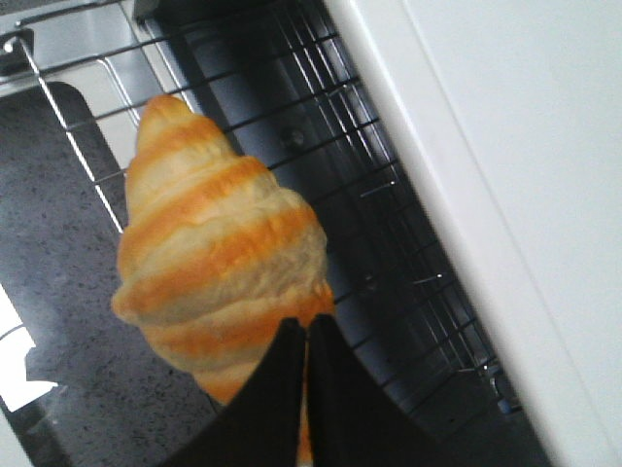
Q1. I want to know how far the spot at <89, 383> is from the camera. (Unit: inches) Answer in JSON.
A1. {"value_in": 9.7}

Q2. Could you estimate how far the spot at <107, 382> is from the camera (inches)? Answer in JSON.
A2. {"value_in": 9.8}

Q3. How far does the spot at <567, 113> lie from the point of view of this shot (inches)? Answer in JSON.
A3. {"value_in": 4.8}

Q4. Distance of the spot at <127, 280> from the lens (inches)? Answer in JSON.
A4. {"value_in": 6.3}

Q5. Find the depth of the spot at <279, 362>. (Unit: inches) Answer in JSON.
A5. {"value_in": 3.5}

